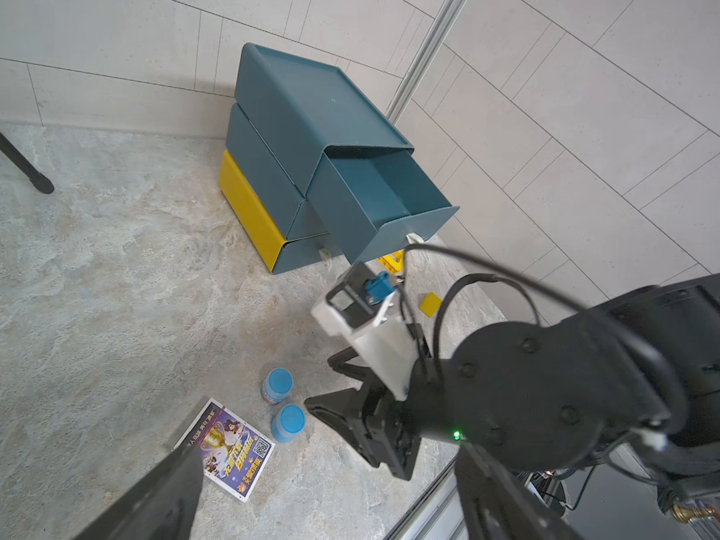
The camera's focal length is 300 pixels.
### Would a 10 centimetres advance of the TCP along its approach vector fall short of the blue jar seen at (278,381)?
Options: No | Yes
Yes

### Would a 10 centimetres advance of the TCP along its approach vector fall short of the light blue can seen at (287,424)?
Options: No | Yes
Yes

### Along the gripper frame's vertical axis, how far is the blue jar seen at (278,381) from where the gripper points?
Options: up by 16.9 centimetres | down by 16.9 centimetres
down by 16.9 centimetres

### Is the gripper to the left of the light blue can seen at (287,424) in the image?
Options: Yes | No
No

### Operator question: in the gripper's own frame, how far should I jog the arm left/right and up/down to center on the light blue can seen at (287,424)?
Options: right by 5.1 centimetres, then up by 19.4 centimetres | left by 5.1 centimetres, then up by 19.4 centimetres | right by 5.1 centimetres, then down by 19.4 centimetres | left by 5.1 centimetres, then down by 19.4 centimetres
left by 5.1 centimetres, then down by 19.4 centimetres

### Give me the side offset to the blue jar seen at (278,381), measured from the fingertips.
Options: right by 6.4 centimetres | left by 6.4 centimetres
left by 6.4 centimetres

